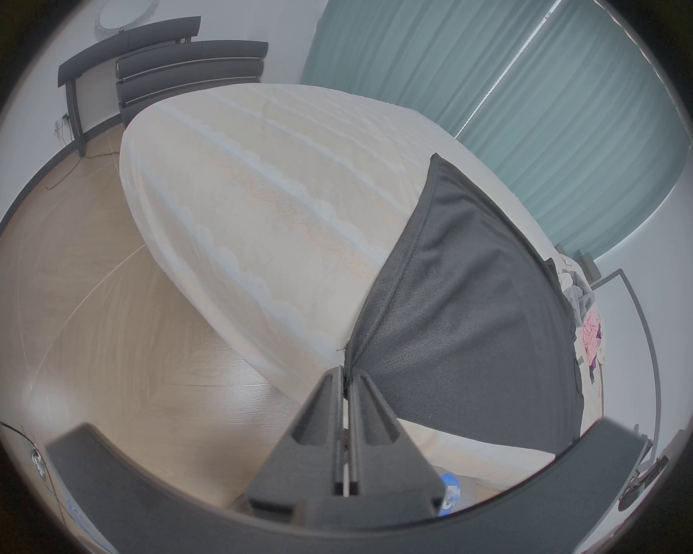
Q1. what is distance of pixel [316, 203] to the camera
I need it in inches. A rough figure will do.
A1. That's 5in.

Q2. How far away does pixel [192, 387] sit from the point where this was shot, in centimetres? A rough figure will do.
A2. Roughly 34cm from the viewpoint.

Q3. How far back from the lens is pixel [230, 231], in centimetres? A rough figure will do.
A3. I'd say 11cm.

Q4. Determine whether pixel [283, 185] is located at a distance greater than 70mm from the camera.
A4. yes

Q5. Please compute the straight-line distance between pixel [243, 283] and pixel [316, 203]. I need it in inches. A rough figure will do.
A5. I get 3in.

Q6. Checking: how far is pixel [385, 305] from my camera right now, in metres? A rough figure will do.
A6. Looks like 0.12m.

